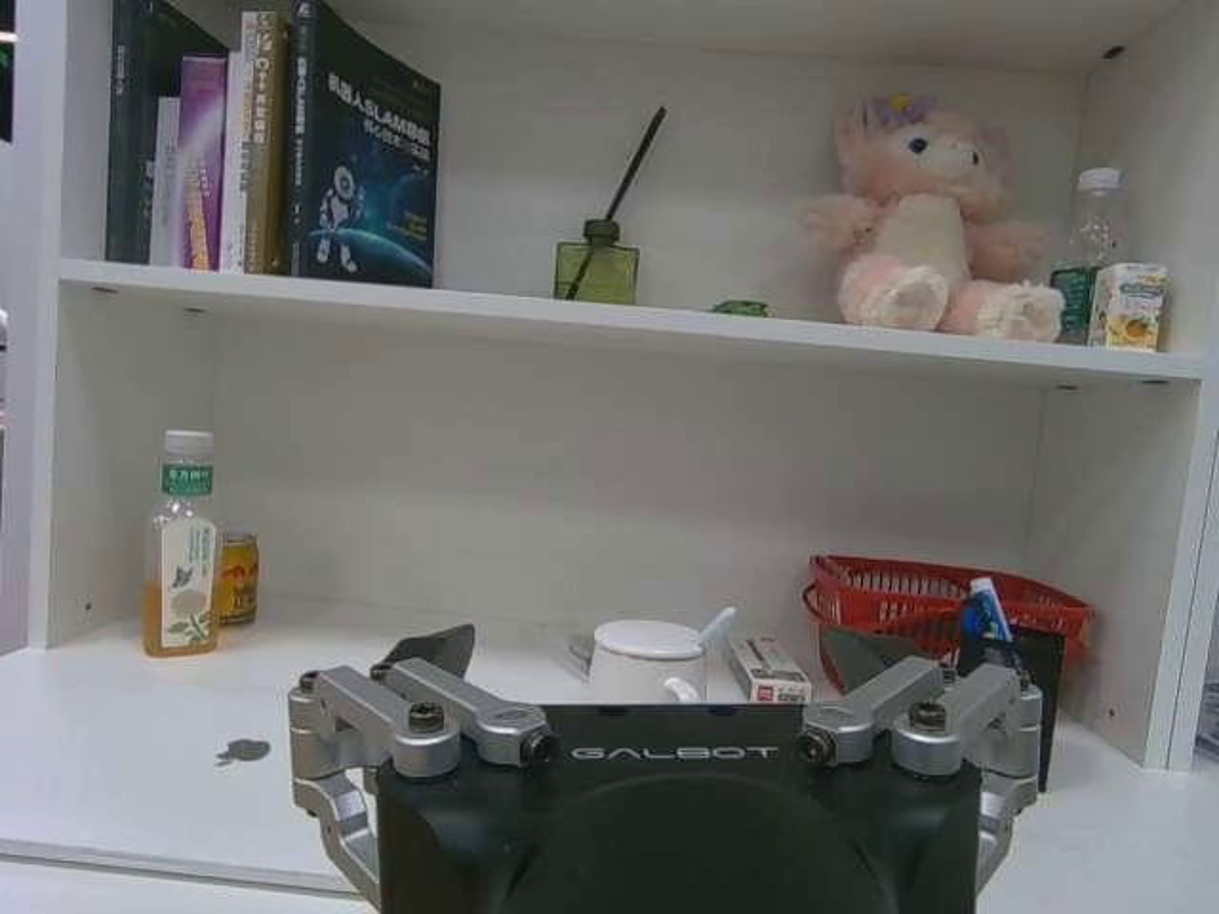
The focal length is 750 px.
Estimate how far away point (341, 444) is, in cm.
86.5
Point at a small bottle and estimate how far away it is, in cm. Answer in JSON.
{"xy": [179, 551], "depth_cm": 65.4}
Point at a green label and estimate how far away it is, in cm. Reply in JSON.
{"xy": [179, 480], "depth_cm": 66.0}
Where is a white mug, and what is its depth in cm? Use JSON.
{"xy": [644, 661], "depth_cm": 50.9}
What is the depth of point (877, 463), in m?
0.841
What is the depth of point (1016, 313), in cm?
63.4
